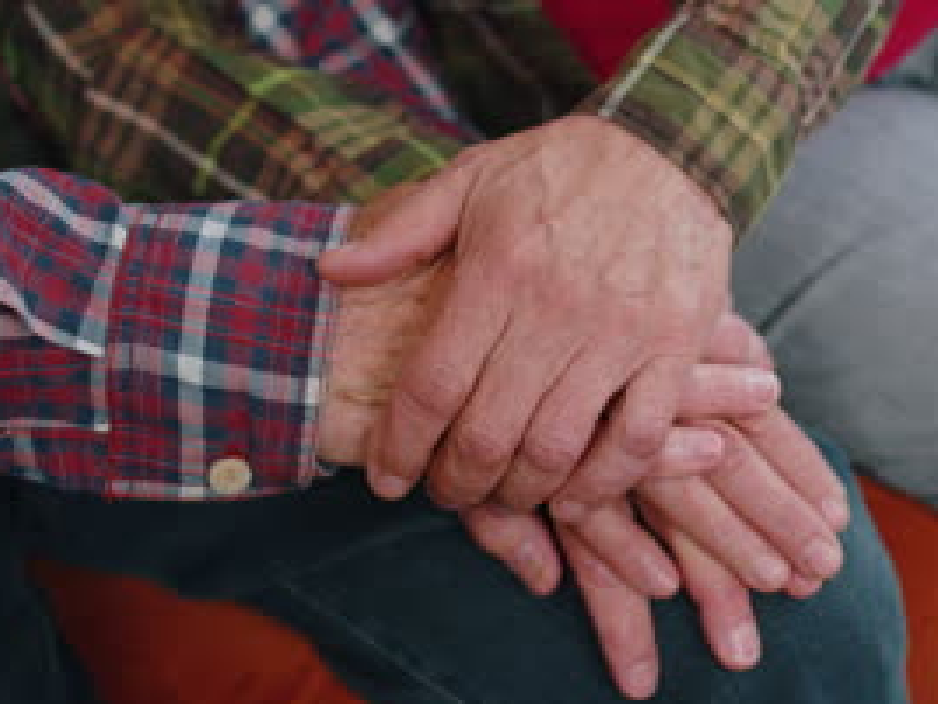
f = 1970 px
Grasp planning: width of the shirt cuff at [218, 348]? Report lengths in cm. 9.8 centimetres
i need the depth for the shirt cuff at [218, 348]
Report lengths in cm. 63.6 centimetres
